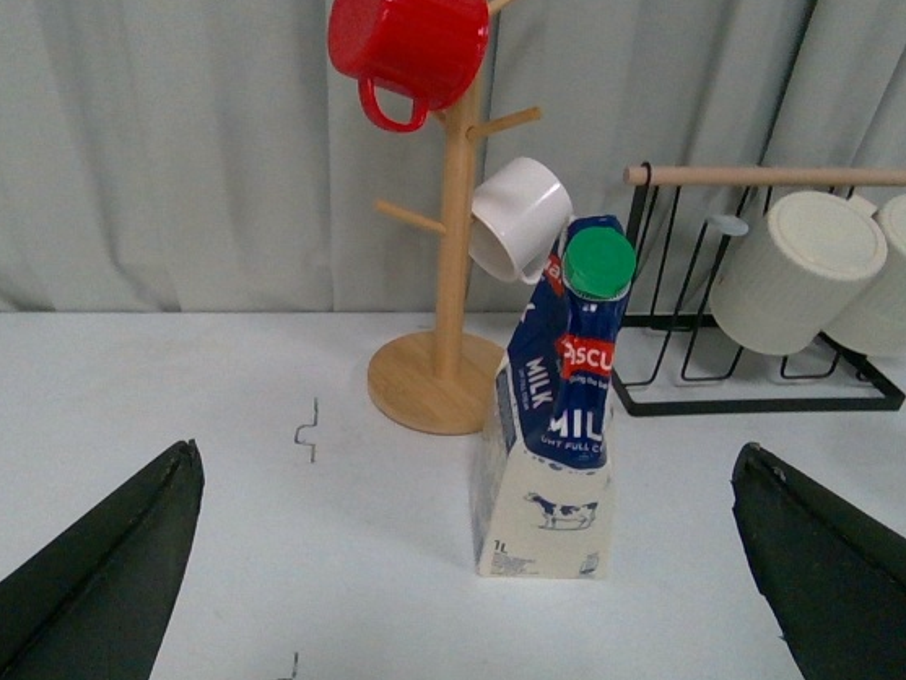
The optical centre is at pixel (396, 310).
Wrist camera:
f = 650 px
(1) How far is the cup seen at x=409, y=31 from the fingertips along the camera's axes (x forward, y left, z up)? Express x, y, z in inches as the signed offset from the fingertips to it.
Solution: [9.4, 0.1, 6.6]
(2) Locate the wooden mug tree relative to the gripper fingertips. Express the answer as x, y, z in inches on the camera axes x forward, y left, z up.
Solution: [16.4, -0.7, -1.2]
